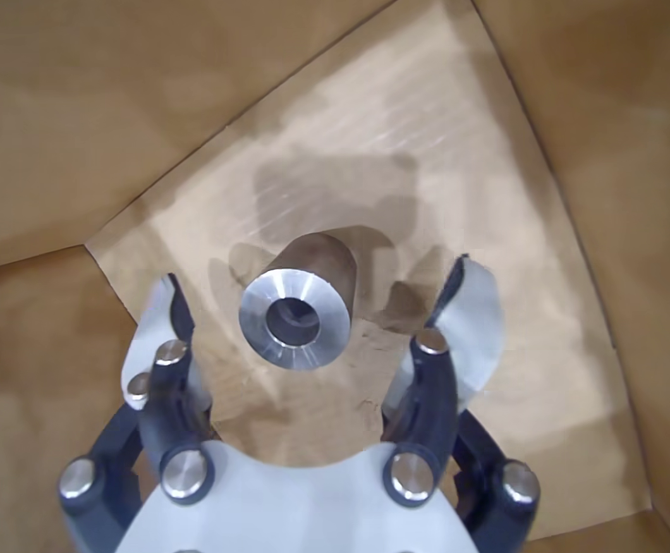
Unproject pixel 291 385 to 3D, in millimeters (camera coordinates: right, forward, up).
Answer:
(-26, 168, -60)

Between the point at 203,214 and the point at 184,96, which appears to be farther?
the point at 203,214

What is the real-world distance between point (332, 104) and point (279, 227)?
57 mm

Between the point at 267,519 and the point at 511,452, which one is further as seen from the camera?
the point at 511,452

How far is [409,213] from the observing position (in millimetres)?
129

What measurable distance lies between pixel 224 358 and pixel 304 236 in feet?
0.29

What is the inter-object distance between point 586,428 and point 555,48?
16.7cm

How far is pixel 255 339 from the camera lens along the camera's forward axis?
4.05 inches

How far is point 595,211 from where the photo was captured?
0.330 ft

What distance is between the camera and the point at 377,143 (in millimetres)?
121

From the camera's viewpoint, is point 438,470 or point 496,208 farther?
point 496,208

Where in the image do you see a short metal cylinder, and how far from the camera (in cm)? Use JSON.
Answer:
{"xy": [295, 323], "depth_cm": 10.7}

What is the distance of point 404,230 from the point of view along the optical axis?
0.432 ft

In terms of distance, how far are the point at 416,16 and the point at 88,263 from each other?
19.8cm

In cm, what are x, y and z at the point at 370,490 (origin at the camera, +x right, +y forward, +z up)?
(0.6, 5.8, -4.1)

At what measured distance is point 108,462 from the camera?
0.232ft

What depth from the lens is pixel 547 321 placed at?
0.443 feet

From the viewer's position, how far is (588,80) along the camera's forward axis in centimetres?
7.3
